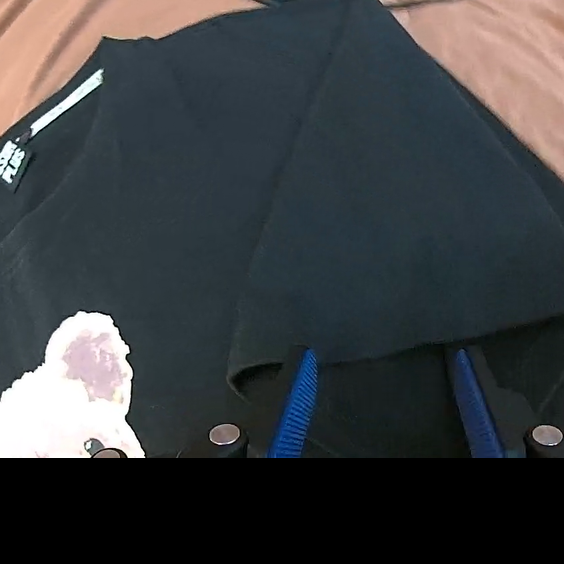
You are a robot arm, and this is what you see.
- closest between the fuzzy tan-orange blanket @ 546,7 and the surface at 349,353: the surface at 349,353
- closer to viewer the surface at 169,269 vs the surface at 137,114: the surface at 169,269
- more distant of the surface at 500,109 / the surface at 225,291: the surface at 500,109
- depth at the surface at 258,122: 19.2 cm
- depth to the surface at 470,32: 21.4 cm
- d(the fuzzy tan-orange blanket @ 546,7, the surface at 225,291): 28.3 cm
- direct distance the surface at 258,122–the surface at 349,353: 11.4 cm
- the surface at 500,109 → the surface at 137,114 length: 19.2 cm
